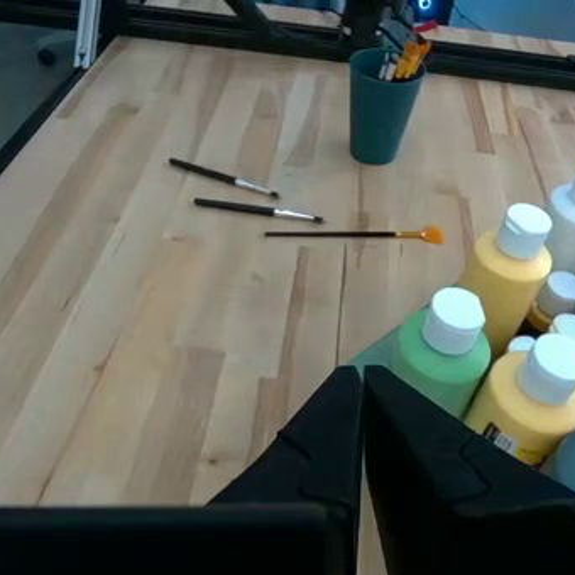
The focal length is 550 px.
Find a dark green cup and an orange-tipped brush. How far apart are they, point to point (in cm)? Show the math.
Dark green cup: pixel (381, 100), depth ~ 56.2 cm
Orange-tipped brush: pixel (430, 234), depth ~ 55.8 cm
Gap in the image plane ~ 14.6 cm
Depth gap = 56.2 - 55.8 = 0.4 cm
Straight-line distance = sqrt(gap in the image plane**2 + depth gap**2) = sqrt(14.6**2 + 0.4**2) = 14.6 cm
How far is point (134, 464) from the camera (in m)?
0.370
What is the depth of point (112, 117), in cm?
65.2
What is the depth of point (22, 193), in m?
0.545
